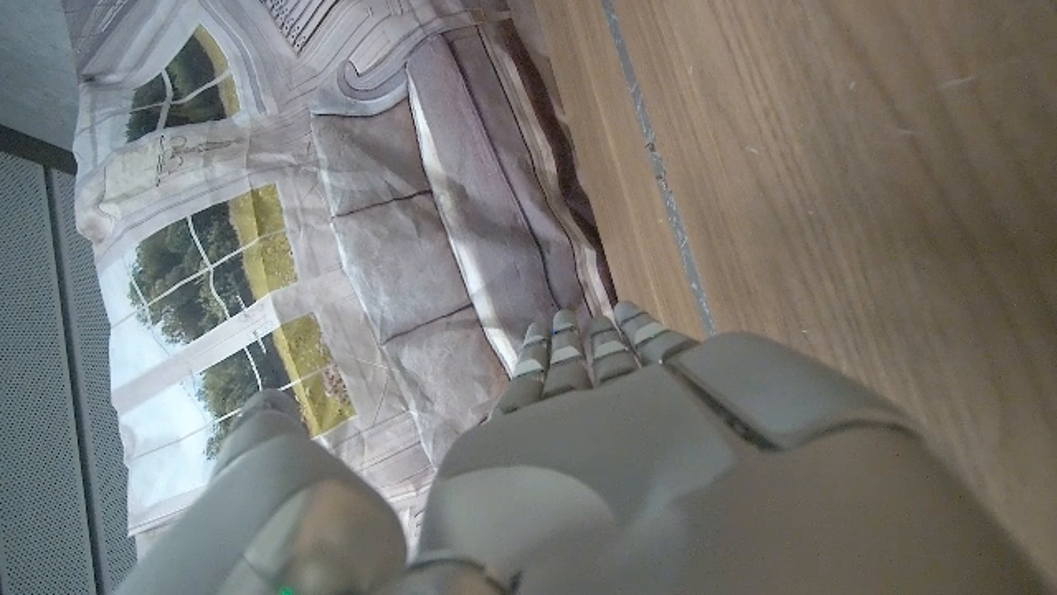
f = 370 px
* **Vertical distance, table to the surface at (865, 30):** 0.0 cm
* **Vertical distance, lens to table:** 11.8 cm
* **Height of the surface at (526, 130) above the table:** 6.6 cm
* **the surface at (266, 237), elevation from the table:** 45.4 cm
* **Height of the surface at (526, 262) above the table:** 11.6 cm
